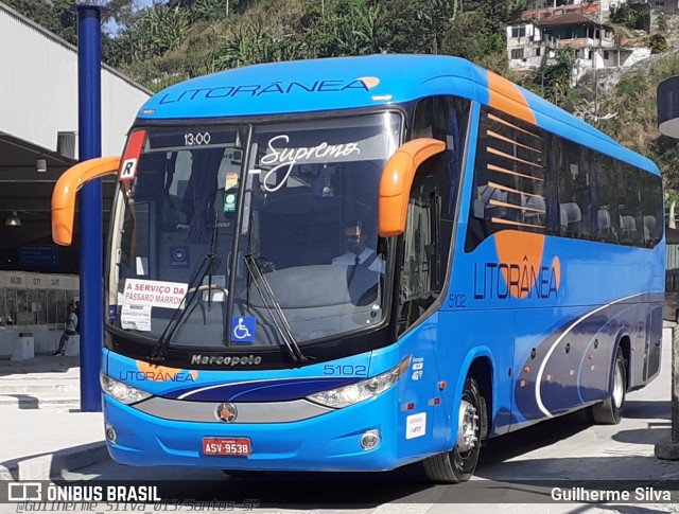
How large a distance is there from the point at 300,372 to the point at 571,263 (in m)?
5.59

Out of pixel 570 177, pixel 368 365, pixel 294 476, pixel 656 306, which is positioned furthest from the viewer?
pixel 656 306

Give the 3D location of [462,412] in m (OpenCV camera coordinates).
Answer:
(1.07, 1.36, 10.51)

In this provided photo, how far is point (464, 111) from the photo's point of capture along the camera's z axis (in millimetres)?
10562

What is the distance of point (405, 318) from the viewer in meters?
9.27

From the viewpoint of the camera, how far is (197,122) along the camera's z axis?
9.83m

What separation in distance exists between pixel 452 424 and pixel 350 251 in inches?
77.9

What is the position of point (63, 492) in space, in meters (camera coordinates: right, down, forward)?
(-2.48, 2.11, 10.82)

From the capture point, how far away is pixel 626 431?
15281mm

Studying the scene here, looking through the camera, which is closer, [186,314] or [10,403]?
[186,314]

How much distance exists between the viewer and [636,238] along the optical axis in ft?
55.0

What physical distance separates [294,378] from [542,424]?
27.8 feet

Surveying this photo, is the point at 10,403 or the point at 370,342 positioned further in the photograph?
the point at 10,403

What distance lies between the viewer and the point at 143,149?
9898 millimetres

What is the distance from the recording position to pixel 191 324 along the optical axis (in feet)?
30.5

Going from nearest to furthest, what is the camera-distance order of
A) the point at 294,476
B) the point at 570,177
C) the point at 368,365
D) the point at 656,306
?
the point at 368,365 → the point at 294,476 → the point at 570,177 → the point at 656,306

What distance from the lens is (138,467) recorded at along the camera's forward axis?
40.1 feet

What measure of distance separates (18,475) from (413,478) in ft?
12.3

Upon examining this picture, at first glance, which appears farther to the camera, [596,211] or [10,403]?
[10,403]

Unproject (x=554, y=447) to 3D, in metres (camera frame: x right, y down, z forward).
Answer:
(2.45, 2.17, 13.76)

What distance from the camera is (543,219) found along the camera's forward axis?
41.7 feet

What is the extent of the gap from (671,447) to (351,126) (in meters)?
4.74

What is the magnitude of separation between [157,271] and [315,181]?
4.71ft
